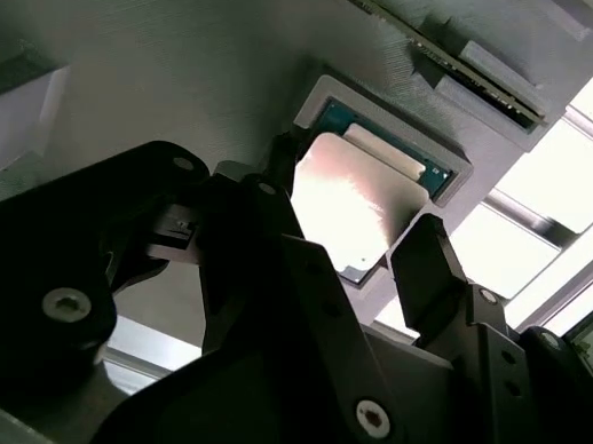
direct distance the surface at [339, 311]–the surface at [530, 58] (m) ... 0.106
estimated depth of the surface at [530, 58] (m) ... 0.135
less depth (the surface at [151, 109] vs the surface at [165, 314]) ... surface at [151, 109]
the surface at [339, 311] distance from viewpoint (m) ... 0.081
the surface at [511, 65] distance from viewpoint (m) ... 0.136
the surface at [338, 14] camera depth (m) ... 0.131
